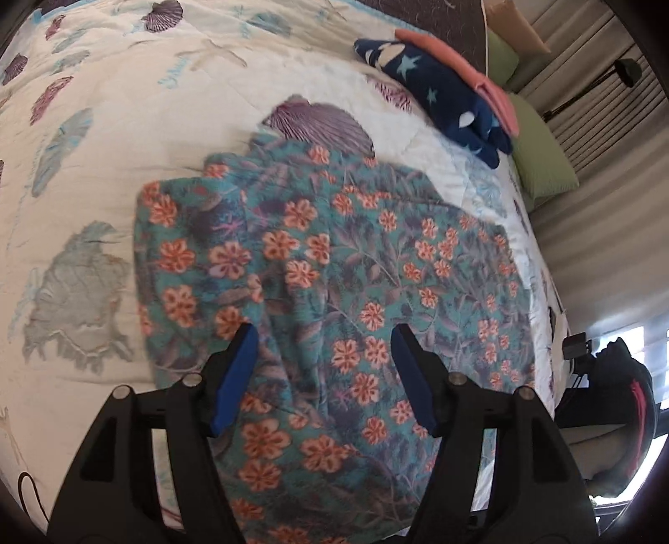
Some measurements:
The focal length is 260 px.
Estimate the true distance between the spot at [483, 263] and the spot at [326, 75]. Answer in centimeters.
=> 28.4 cm.
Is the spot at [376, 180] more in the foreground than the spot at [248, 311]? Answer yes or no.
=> No.
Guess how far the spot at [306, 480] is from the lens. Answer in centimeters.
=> 10.8 cm.
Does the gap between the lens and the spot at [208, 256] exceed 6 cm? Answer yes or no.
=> Yes.
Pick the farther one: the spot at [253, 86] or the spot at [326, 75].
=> The spot at [326, 75].
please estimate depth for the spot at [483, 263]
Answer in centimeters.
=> 22.4 cm.
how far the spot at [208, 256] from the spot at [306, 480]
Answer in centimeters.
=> 14.1 cm.
